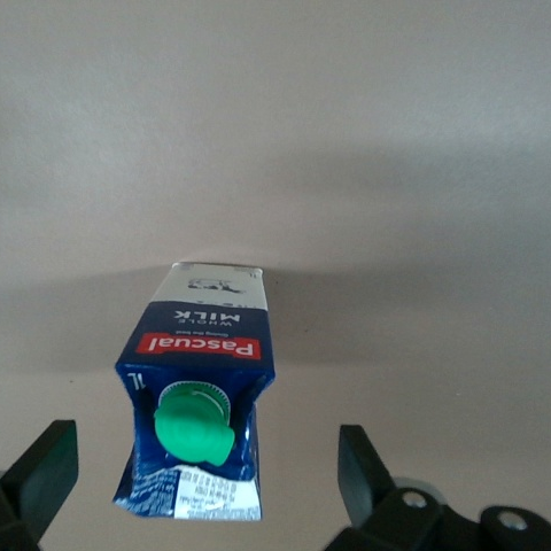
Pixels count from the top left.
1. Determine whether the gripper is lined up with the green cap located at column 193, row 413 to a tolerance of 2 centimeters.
yep
